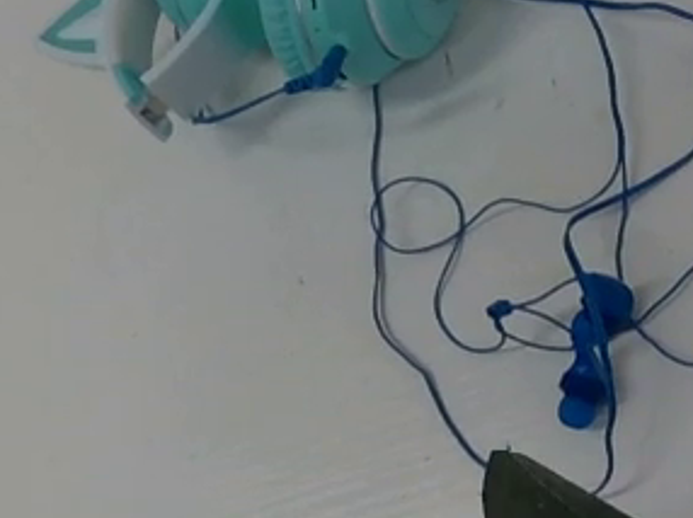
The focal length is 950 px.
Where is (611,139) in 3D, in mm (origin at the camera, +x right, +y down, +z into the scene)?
(90, -40, 341)

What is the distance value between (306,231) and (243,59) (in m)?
0.074

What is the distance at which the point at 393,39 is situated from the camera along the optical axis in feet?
1.116

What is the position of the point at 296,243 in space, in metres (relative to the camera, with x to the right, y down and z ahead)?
(-0.021, -0.006, 0.389)

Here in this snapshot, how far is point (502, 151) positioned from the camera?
0.358m

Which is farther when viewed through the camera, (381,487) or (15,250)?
(15,250)

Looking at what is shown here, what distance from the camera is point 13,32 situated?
51.3 centimetres

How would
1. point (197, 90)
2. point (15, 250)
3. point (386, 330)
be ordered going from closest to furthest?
1. point (386, 330)
2. point (197, 90)
3. point (15, 250)

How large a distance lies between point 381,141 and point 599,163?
8.6 cm

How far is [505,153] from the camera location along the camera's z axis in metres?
0.358

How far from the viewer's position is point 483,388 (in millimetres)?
335

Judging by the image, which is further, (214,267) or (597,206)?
(214,267)

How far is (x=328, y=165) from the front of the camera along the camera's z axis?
39.2cm

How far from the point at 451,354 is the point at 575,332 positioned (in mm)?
46

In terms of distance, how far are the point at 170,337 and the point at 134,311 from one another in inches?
0.99

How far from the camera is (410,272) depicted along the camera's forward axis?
362 millimetres

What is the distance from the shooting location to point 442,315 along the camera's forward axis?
1.150ft

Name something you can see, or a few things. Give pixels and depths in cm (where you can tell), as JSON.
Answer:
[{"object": "blue plug", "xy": [587, 361], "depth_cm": 31.1}, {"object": "cable", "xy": [614, 190]}]
